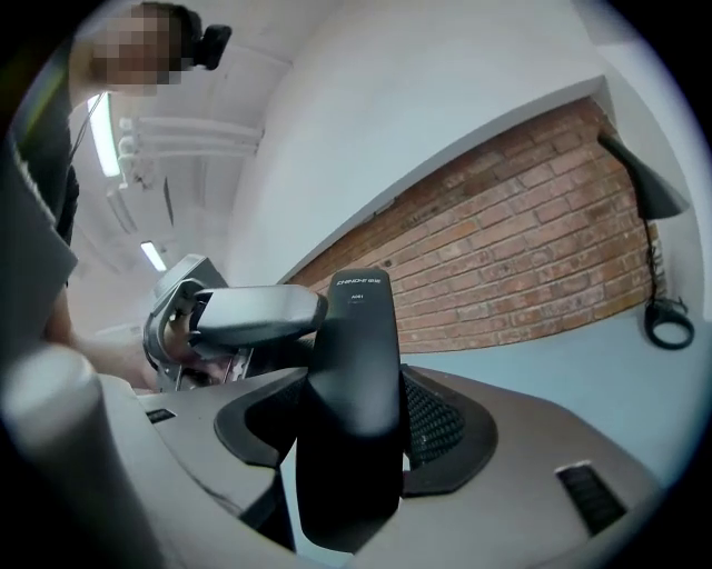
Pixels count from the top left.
- Which is the more faraway one, the surface at (392, 229) or the slim black plastic telephone handset located at (354, 379)? Reply in plain English.
- My answer is the surface at (392, 229).
- What's the distance to the surface at (422, 279) from the camera position, in inches? Reply in plain English.
- Close to 26.0 in.
- Depth of the surface at (238, 215) from the viewer, in inches? Reply in plain English.
- Estimated at 72.3 in.
- Can you tell how much farther the camera is from the surface at (348, 178) than from the surface at (372, 307), in inches? Reply in plain English.
- Around 20.3 in, I think.
- How far into the scene is the surface at (411, 268), counting from the camera, in inches? Reply in plain English.
- 27.0 in or so.
- What's the distance from my viewpoint to the surface at (289, 258), in inches? Reply in plain English.
- I'd say 42.5 in.
